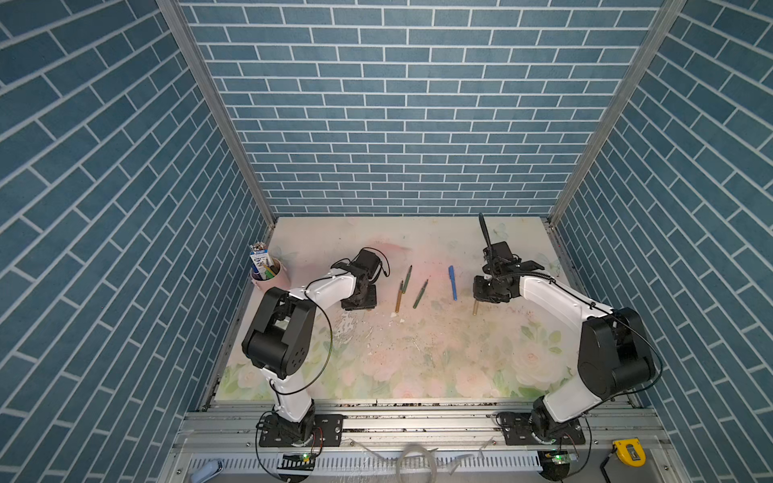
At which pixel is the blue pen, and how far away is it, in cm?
(452, 274), 105.6 cm
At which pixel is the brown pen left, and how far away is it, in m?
(400, 292), 1.005 m
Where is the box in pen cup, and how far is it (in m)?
(259, 251), 0.871 m
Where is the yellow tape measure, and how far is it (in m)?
(631, 451), 0.707 m
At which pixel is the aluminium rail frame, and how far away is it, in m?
(384, 441), 0.744 m
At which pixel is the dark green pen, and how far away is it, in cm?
(404, 287), 102.4 cm
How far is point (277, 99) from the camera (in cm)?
89.0
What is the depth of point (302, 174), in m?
1.099
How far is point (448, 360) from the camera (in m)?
0.873
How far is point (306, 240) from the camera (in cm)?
117.1
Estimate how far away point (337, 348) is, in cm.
89.3
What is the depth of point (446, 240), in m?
1.157
